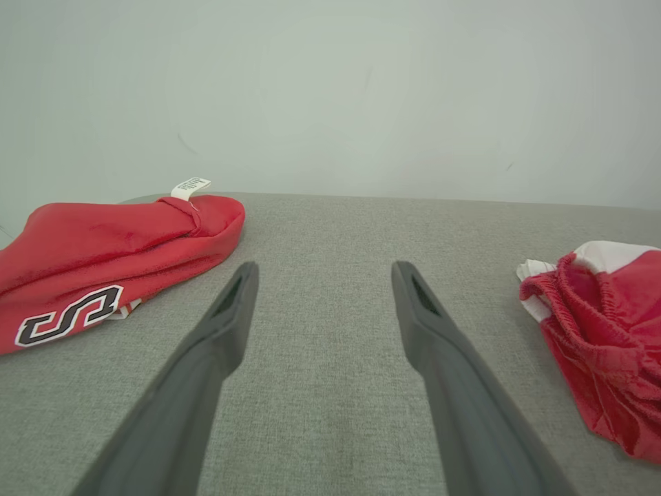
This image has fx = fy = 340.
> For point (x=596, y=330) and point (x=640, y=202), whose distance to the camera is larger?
Point (x=640, y=202).
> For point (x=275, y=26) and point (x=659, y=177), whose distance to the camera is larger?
Point (x=659, y=177).
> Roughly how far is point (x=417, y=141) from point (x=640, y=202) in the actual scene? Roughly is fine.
43 centimeters.
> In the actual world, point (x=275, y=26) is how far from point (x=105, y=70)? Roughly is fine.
28 centimeters.
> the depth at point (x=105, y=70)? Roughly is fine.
50 centimeters.
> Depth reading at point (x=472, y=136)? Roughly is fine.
55 centimeters.
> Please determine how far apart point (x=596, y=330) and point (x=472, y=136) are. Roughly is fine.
43 centimeters.
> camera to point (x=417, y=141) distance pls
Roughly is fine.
56 centimeters.
